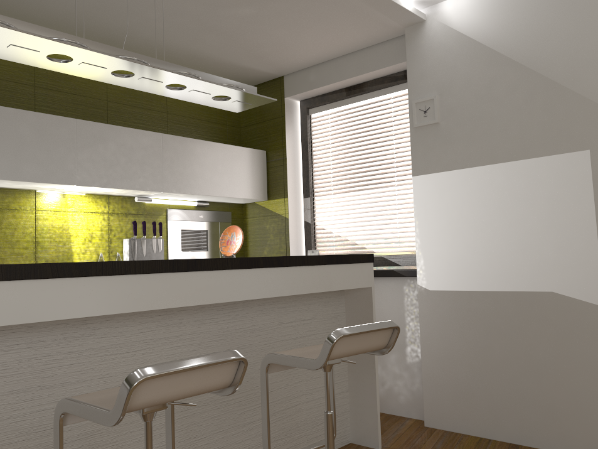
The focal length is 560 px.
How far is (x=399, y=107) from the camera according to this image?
1358 centimetres

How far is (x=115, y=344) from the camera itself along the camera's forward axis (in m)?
2.27

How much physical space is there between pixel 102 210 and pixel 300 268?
1.87 metres

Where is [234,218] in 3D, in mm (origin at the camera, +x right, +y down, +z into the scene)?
(-573, -50, 4936)

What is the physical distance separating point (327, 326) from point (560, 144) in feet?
5.49

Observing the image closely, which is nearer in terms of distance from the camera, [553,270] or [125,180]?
[553,270]

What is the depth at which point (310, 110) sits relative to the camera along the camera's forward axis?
4741 millimetres

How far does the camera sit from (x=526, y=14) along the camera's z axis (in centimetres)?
325

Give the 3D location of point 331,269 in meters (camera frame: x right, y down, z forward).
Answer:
(0.18, 0.24, 3.02)

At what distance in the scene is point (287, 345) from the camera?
3014 millimetres

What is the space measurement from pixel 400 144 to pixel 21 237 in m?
11.0

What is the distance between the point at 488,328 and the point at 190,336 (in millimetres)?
1836

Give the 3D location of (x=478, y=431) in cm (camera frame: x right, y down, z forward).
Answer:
(109, 126, 339)

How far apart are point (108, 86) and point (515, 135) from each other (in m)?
2.85

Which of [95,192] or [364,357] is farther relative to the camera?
[95,192]

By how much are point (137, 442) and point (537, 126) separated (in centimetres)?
266

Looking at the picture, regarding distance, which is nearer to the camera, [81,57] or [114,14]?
[81,57]

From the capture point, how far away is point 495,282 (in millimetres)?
3342

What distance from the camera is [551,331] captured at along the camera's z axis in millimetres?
3120

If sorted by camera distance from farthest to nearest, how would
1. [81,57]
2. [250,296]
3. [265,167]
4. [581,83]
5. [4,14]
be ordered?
[265,167]
[4,14]
[581,83]
[250,296]
[81,57]

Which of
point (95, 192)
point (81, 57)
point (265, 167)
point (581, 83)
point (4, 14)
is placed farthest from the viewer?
point (265, 167)

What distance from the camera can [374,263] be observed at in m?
4.25

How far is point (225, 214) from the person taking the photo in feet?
15.9
